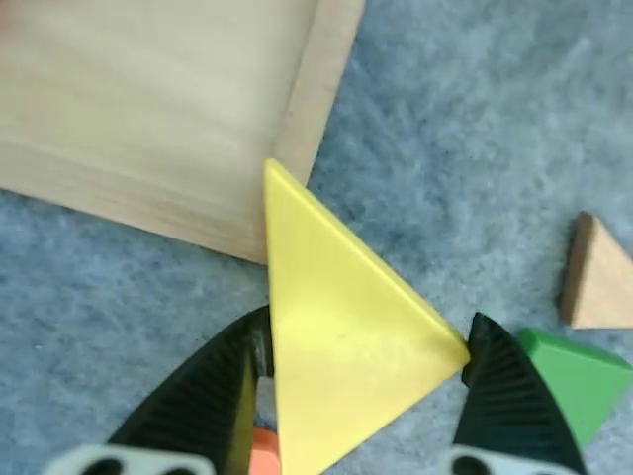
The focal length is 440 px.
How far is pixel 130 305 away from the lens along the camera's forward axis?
133mm

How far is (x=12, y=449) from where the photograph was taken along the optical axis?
0.15 metres

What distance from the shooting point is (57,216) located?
0.405ft

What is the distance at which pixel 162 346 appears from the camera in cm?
13.8

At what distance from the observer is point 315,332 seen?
0.359ft

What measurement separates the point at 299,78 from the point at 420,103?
0.03 m

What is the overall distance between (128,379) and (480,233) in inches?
4.59

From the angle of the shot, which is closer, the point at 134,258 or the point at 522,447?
the point at 522,447

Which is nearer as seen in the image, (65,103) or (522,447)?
(522,447)

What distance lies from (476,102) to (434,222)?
0.03 m

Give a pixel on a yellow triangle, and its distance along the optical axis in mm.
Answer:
[340, 332], 109 mm

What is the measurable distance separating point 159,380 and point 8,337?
46 millimetres

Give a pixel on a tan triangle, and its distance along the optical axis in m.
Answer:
(593,277), 0.124 m

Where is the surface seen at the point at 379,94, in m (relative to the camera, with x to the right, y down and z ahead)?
(0.013, -0.037, 0.115)

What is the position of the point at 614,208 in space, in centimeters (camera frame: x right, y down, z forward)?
(8.1, -0.8, 12.7)

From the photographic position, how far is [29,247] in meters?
0.13

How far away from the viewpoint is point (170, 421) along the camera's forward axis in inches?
3.21

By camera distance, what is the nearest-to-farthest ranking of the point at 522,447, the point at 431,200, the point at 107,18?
the point at 522,447 < the point at 107,18 < the point at 431,200

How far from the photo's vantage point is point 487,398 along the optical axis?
9.2 cm
